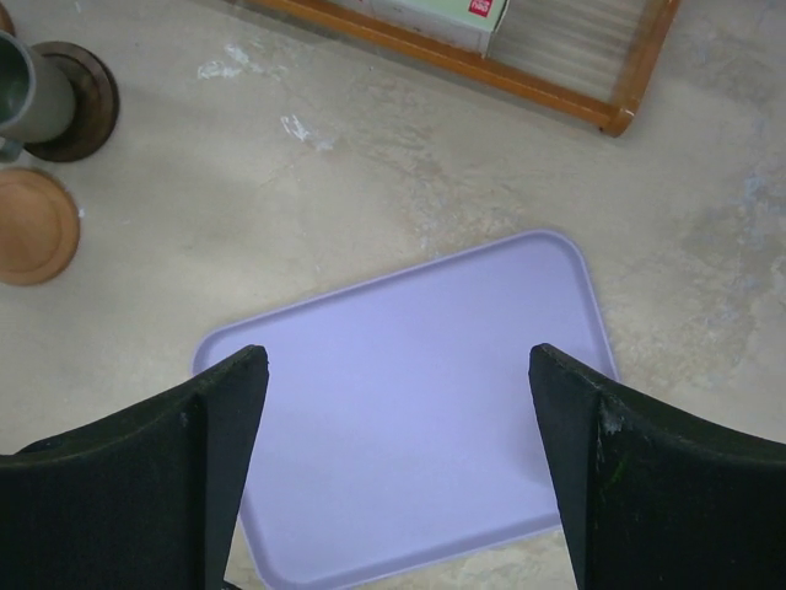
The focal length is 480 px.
### To hold on to the grey-green cup for as long as possible while panning, which way should the camera go, right or left?
left

### If the grey-green cup were nudged toward the picture's centre line, which way would it travel, right or left?
right

### Sliding the camera sideways to centre the dark coaster at (x=91, y=79), which way should it move, left or right?
left

